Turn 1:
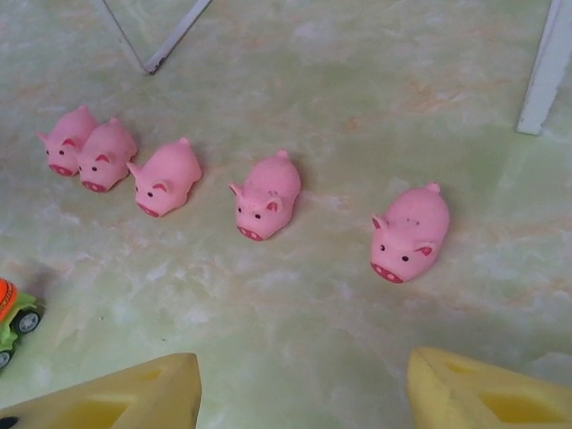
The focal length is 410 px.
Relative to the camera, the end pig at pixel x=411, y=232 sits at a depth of 19 centimetres.
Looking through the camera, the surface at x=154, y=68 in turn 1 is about 33 centimetres away.
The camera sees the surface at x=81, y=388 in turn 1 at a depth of 7 centimetres.
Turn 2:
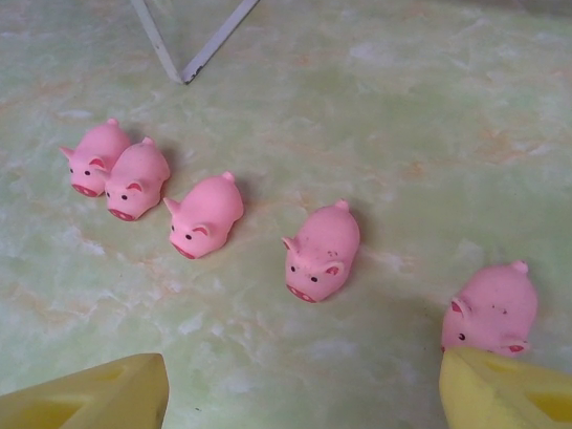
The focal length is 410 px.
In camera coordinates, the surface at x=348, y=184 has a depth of 23 centimetres.
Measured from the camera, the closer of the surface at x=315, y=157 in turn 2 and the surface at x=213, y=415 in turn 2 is the surface at x=213, y=415 in turn 2.
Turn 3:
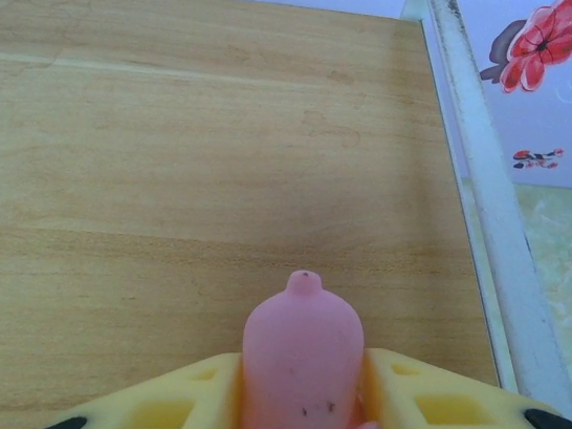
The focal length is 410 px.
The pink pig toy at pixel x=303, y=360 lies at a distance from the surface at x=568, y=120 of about 54 centimetres.
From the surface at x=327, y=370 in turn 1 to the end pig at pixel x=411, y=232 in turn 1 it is 7 centimetres.
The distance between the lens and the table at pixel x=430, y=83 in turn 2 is 26 centimetres.
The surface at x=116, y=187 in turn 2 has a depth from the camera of 23 centimetres.
